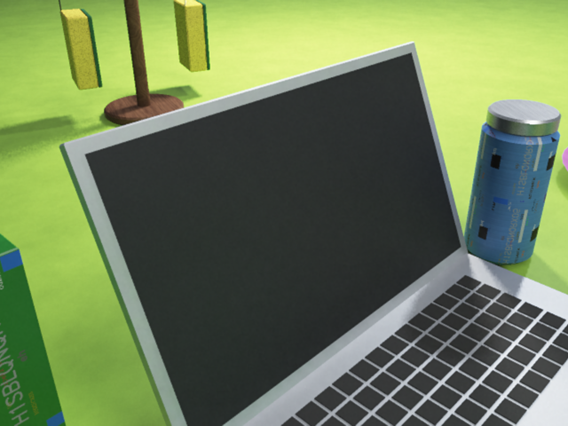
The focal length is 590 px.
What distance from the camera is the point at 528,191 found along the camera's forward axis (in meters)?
0.53

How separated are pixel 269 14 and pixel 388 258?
54.36 inches

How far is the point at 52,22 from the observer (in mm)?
1630

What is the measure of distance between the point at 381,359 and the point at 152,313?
183 millimetres

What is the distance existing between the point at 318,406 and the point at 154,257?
15.3 cm

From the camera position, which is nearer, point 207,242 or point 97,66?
point 207,242

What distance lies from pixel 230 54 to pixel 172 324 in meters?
1.04

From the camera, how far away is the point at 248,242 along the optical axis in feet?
1.31

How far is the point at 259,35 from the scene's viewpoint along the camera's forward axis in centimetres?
147.2

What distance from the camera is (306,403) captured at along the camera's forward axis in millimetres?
405

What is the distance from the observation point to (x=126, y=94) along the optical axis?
1058 millimetres

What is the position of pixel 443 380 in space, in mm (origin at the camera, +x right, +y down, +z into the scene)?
(115, 120, 423)

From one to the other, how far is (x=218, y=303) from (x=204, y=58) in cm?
73.0

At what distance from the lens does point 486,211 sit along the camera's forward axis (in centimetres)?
55.0

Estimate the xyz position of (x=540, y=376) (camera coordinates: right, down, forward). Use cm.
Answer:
(18.5, 11.8, 42.3)

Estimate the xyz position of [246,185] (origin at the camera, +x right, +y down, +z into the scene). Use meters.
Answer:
(-0.026, -0.018, 0.400)

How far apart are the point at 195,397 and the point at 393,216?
0.23 m

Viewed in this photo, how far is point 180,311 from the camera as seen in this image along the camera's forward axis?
0.36 metres

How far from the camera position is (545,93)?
1.05 metres
